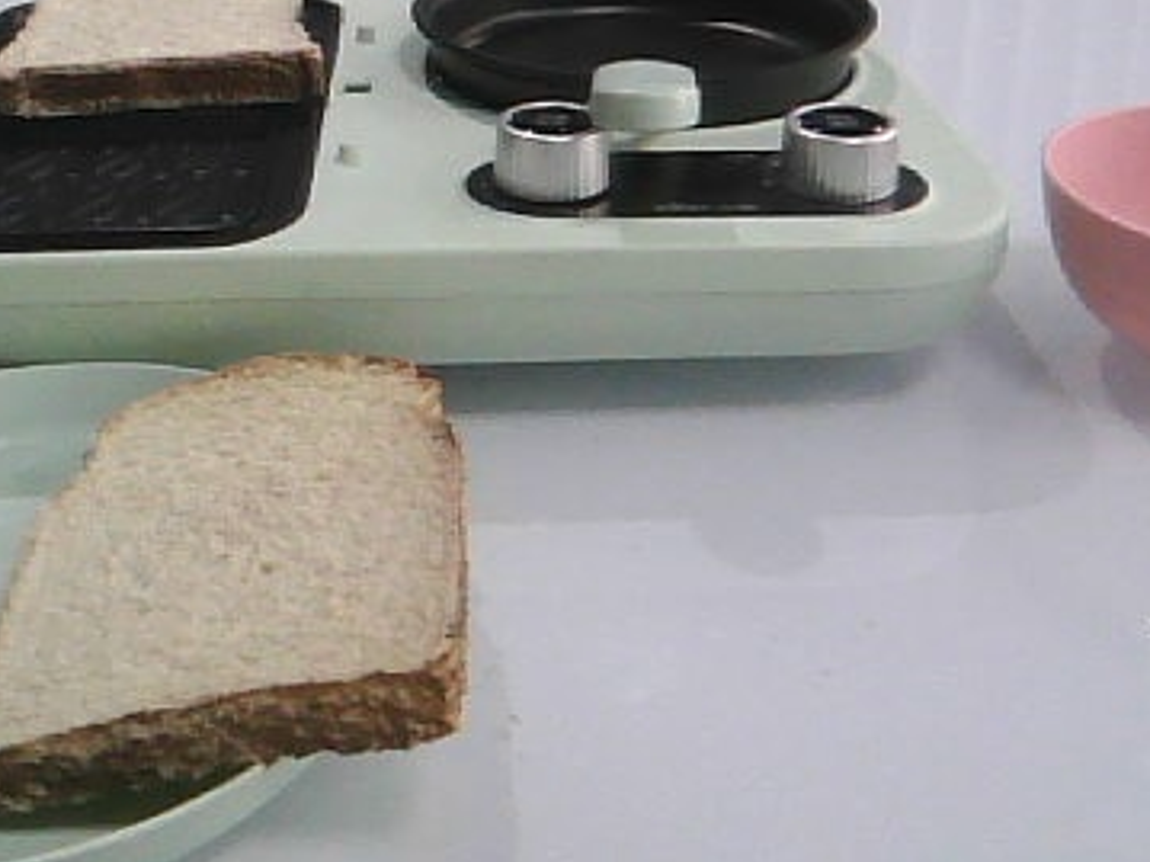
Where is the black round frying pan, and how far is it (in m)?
(751, 33), 0.624 m
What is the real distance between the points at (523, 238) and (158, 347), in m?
0.10
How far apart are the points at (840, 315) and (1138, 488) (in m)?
0.09
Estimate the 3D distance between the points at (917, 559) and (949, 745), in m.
0.07
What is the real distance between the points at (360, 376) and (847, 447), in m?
0.14
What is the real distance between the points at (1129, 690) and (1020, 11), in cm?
55.9
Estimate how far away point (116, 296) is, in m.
0.42
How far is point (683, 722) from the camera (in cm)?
34.5
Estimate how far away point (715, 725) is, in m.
0.34
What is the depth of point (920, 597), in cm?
38.3
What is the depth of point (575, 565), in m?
0.40
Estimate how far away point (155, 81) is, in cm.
52.2
